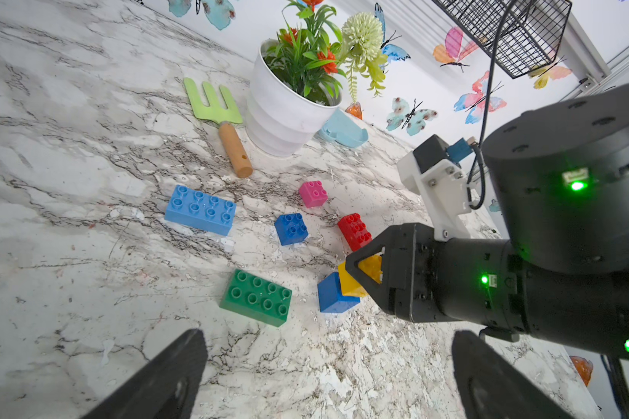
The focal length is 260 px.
Q: Is the green brick at (258,299) positioned to the left or right of the gripper in this frame?
A: left
Q: Nearer to the end effector: the yellow brick at (352,289) or the light-blue studded plastic brick at (197,210)?
A: yellow brick
